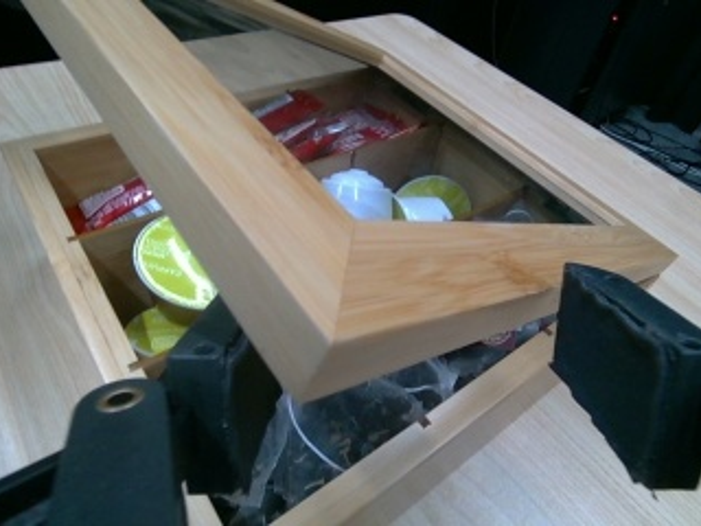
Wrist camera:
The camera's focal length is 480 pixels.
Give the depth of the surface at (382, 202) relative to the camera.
about 24.2cm
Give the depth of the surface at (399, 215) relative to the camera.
about 24.8cm
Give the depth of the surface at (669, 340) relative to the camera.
about 6.4cm
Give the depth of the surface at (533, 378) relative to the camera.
about 18.0cm
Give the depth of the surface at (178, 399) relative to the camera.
about 6.9cm
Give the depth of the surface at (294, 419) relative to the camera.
about 16.5cm
